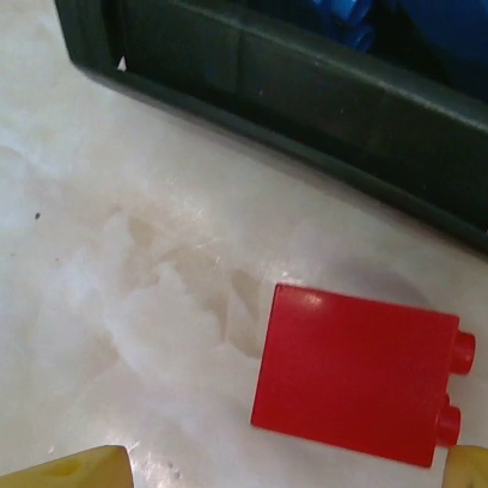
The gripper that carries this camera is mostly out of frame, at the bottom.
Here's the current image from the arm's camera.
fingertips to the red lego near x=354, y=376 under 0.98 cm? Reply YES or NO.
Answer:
NO
